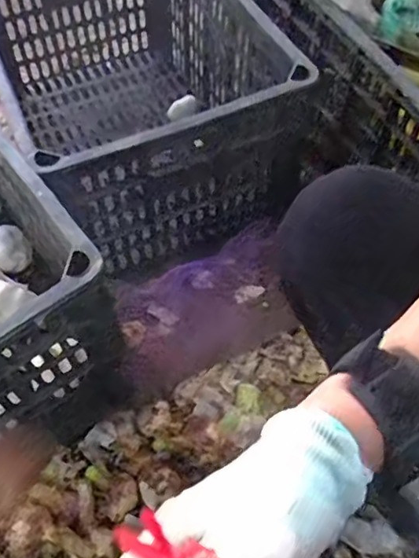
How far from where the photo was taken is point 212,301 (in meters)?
0.715

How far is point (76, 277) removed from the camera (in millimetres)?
399

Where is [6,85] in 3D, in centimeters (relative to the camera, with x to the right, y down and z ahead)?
(-20.6, -19.6, 54.0)

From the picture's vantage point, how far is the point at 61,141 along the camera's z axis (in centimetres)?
82.5

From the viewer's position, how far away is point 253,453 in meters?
0.259

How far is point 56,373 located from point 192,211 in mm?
265

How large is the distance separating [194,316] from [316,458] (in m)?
0.465

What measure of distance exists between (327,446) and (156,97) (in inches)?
30.29

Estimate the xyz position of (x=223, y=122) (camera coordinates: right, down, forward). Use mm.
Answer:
(13, -155, 543)

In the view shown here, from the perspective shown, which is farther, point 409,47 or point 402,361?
point 409,47

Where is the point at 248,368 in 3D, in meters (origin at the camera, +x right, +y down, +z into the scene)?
(0.052, 0.121, 0.729)

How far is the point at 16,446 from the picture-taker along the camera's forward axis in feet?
1.726

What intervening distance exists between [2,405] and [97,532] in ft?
0.599

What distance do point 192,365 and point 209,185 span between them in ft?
0.760

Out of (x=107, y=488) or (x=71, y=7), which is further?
(x=71, y=7)

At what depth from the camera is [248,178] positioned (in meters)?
0.640

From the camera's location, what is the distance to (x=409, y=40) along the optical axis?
67.8 cm

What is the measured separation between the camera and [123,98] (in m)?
0.894

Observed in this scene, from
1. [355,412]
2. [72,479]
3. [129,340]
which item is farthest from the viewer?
[129,340]

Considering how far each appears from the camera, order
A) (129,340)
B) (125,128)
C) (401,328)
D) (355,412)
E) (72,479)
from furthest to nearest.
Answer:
(125,128) → (129,340) → (72,479) → (401,328) → (355,412)

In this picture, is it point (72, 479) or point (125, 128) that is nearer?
point (72, 479)

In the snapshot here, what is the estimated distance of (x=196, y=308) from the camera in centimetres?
70.3

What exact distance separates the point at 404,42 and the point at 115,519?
656 mm
